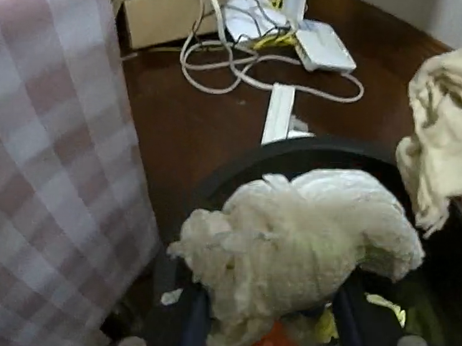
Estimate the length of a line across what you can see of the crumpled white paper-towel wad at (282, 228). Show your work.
Actual span ≈ 4.2 cm
Edges: (260, 179), (317, 305)
Span in the image = √((317 − 260)² + (305 − 179)²) = 138 px
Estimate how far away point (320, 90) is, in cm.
69.1
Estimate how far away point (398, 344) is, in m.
0.075
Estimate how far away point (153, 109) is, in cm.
62.8
